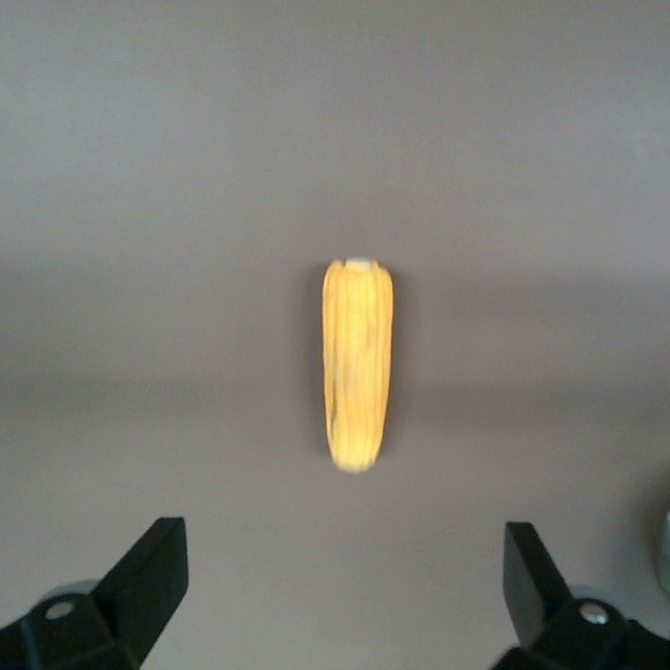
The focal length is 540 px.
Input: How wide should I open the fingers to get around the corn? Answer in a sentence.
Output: Measured across, the corn comes to 4.9 cm.
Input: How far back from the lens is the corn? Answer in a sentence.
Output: Measured from the camera, the corn is 37.8 cm away.
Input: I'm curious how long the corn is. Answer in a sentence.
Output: The true length of the corn, not its pixel size, is 15.9 cm.
